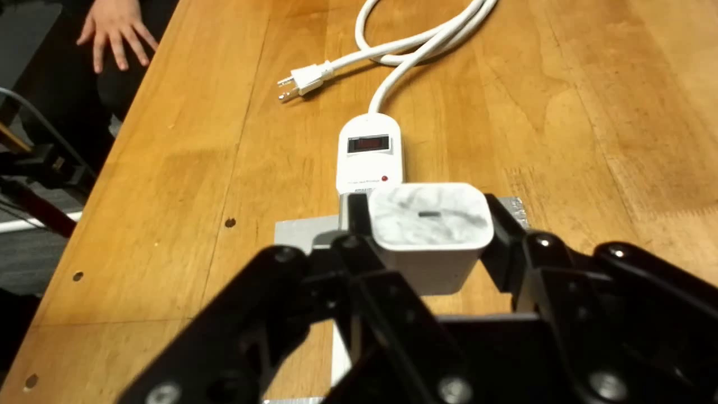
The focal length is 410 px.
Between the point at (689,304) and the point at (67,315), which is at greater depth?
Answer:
The point at (67,315).
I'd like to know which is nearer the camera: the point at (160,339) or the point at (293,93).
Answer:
The point at (160,339).
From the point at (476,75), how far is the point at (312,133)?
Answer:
~0.168 meters.
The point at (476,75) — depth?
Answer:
~0.396 meters.
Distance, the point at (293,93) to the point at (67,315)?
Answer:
~0.280 meters.
